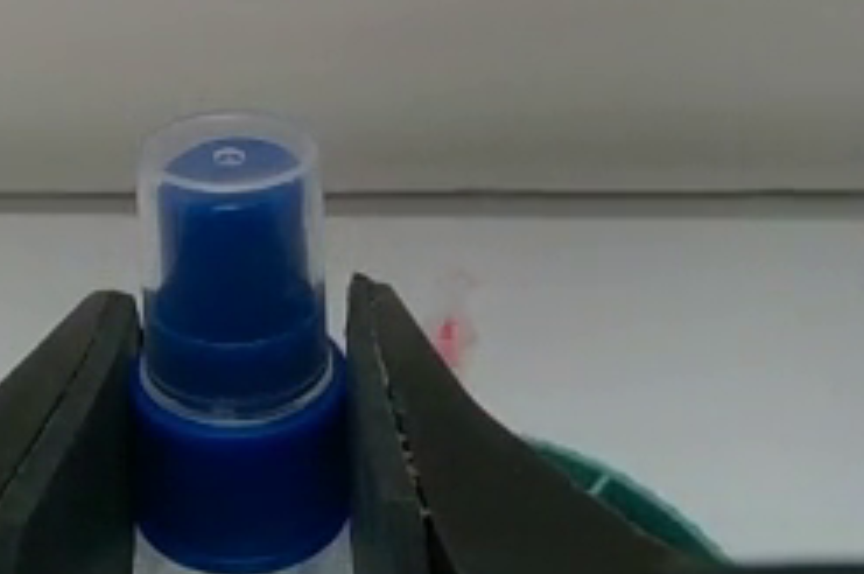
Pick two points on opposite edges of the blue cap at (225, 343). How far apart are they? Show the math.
Physical size: about 1.7 cm
Edge pixels: (145, 343), (327, 343)
Apparent size = 327 - 145 = 182 px
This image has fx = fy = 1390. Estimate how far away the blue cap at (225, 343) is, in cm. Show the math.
Distance = focal length * physical size / apparent size = 1390 * 1.7 / 182 = 13.0 cm
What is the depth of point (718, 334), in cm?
41.7
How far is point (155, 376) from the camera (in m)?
0.133
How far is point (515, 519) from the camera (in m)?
0.084
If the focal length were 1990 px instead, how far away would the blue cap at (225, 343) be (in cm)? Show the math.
Distance = focal length * physical size / apparent size = 1990 * 1.7 / 182 = 18.6 cm
